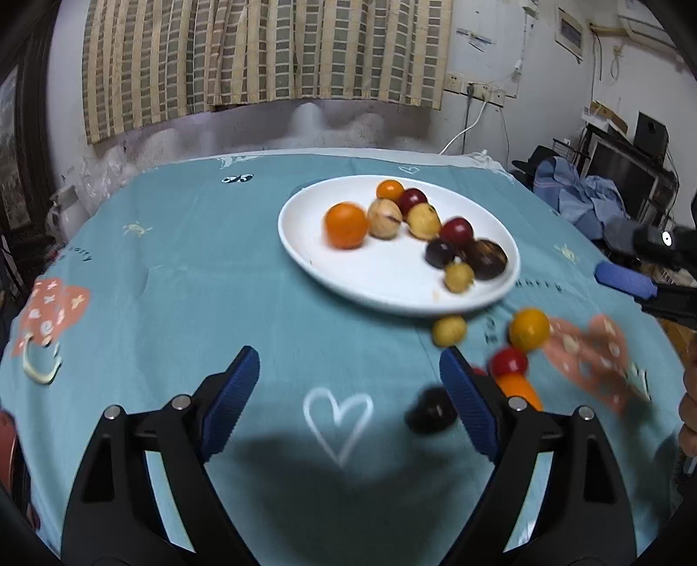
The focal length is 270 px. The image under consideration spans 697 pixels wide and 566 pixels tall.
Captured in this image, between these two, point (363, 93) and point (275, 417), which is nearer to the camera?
point (275, 417)

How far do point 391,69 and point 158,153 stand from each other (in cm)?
95.0

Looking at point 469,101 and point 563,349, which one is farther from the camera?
point 469,101

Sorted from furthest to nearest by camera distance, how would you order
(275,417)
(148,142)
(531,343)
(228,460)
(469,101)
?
(469,101) → (148,142) → (531,343) → (275,417) → (228,460)

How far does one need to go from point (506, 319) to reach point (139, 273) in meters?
0.36

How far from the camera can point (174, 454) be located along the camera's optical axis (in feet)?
0.15

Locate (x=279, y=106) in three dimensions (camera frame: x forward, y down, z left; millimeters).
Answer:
(828, -637, 258)

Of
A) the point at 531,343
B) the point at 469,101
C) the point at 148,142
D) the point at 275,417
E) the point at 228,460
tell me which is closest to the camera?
the point at 228,460

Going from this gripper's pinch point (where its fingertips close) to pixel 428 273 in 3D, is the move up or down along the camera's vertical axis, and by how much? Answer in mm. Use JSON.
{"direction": "up", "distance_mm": 38}

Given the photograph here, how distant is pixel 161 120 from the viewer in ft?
2.28

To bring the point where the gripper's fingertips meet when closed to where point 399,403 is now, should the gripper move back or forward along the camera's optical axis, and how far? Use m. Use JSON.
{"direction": "forward", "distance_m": 0.025}

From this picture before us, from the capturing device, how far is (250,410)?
0.14 meters

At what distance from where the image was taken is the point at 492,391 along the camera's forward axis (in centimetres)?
7.5

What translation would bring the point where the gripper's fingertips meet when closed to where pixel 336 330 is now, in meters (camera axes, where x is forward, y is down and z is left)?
(0.067, 0.006, 0.008)

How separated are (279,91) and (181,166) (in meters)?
0.46

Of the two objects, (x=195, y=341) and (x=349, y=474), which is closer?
(x=349, y=474)

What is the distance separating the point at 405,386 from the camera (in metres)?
0.16

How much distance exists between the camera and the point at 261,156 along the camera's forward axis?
489 mm

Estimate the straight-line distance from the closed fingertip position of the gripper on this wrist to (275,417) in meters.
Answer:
0.07

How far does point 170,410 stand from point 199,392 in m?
0.01

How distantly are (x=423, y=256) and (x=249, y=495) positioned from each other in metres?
0.25

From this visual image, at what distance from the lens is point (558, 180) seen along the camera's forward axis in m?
0.82

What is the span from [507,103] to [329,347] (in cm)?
136.3

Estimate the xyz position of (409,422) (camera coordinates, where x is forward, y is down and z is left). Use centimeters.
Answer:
(14.0, 8.7, -3.7)

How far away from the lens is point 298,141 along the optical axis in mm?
938

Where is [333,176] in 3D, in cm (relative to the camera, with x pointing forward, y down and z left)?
(40.7, -16.1, 2.3)

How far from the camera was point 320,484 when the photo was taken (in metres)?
0.11
